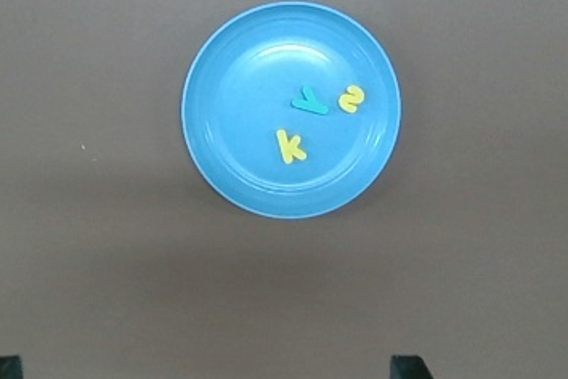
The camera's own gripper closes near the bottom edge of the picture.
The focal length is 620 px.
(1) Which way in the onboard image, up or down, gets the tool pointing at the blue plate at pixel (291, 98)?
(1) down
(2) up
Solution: 2
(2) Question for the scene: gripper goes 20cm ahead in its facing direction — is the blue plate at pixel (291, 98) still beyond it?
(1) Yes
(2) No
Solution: 1
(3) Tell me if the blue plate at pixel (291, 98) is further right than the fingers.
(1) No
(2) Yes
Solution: 2
